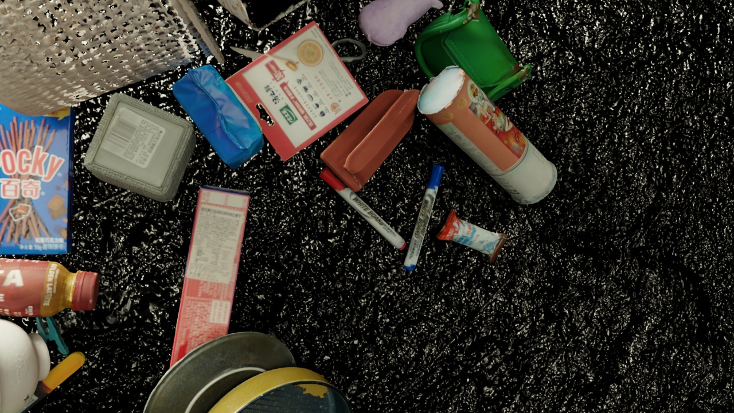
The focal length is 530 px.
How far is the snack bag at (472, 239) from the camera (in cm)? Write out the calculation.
Edge pixels: (444, 223), (500, 250)
Actual size: about 8.5 cm
Apparent size = sqrt((500 - 444)^2 + (250 - 223)^2) = 62 px
Depth = focal length * actual size / apparent size = 530 * 8.5 / 62 = 72.7 cm
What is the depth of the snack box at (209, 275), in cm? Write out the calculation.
Edge pixels: (207, 185), (177, 361)
Actual size: about 20.2 cm
Apparent size = sqrt((207 - 177)^2 + (361 - 185)^2) = 179 px
Depth = focal length * actual size / apparent size = 530 * 20.2 / 179 = 59.8 cm
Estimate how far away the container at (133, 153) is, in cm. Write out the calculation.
Edge pixels: (95, 131), (186, 168)
Actual size: about 10.1 cm
Apparent size = sqrt((186 - 95)^2 + (168 - 131)^2) = 98 px
Depth = focal length * actual size / apparent size = 530 * 10.1 / 98 = 54.6 cm
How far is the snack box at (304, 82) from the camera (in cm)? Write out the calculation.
Edge pixels: (256, 121), (343, 62)
Actual size: about 12.4 cm
Apparent size = sqrt((343 - 256)^2 + (121 - 62)^2) = 105 px
Depth = focal length * actual size / apparent size = 530 * 12.4 / 105 = 62.6 cm
